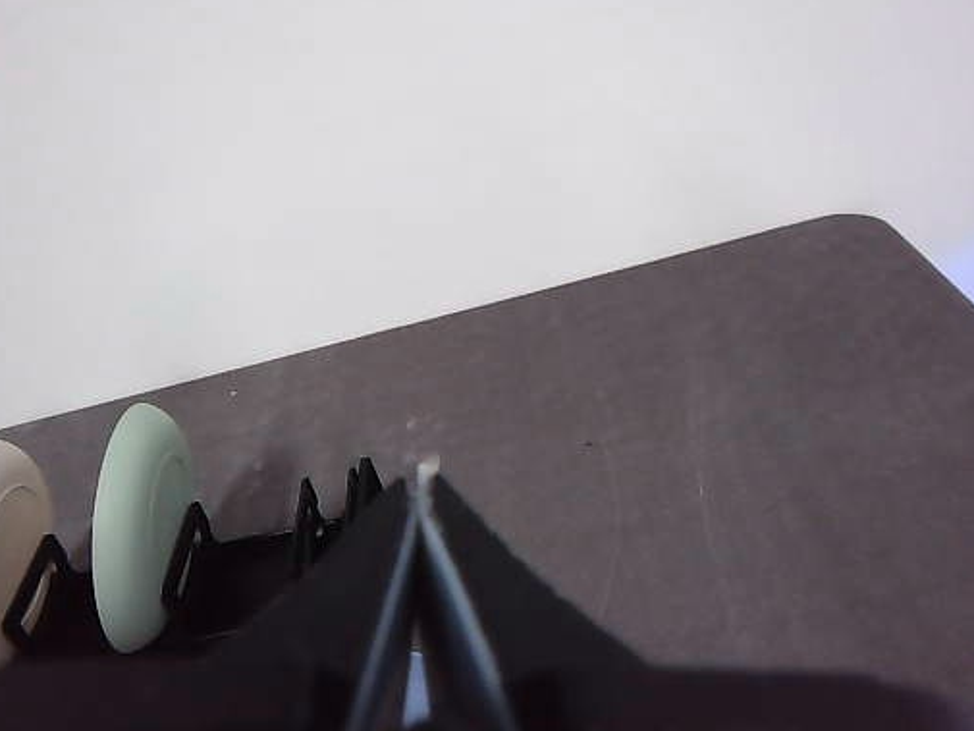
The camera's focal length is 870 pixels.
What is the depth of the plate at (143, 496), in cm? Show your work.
Real size ≈ 17.8 cm
Edges: (114, 647), (161, 411)
Size in the image = √((161 - 114)² + (647 - 411)²) = 241 px
Distance from the camera = focal length × real size / size in the image = 870 × 17.8 / 241 = 64.3 cm
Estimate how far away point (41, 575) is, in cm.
76.2
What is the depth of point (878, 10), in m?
0.839
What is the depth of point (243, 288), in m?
0.998
